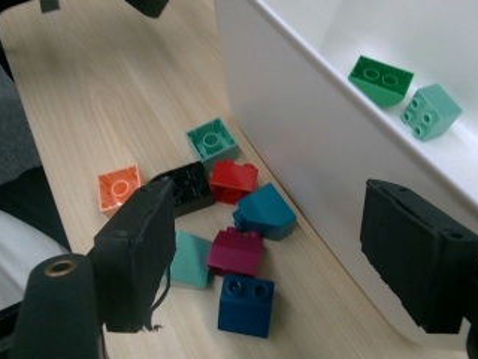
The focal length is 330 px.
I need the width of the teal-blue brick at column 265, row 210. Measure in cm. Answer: Close to 3.4 cm.
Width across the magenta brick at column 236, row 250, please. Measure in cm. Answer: Probably around 3.3 cm.
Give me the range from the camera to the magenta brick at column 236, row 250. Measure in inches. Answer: 8.1 in from the camera.
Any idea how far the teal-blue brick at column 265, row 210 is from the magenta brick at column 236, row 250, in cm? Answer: Close to 3.3 cm.
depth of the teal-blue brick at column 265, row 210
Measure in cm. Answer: Around 21.8 cm.
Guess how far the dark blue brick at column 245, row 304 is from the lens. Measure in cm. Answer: Close to 19.2 cm.
